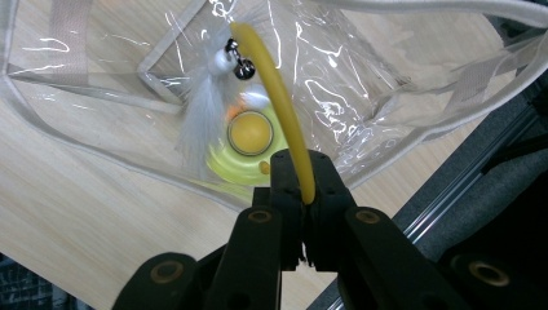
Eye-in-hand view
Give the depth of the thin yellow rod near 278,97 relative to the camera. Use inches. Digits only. 3
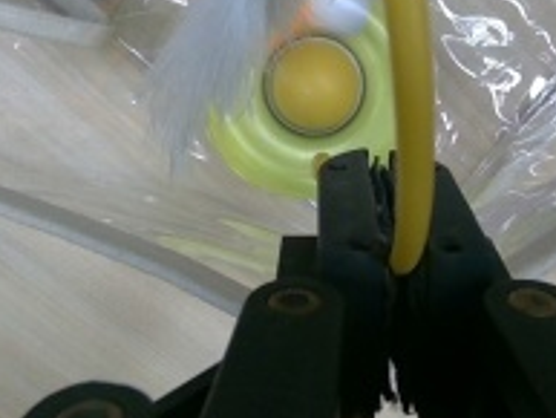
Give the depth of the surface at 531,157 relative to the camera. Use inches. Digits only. 12
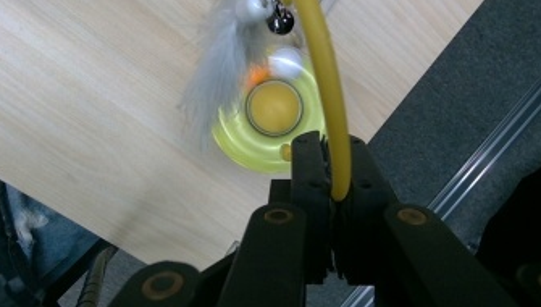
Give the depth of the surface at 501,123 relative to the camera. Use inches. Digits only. 43
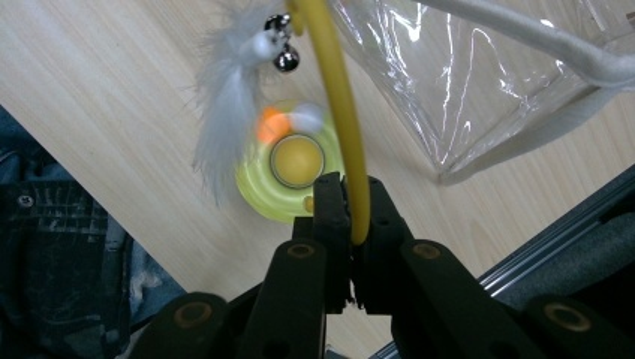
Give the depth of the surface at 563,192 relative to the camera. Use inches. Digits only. 13
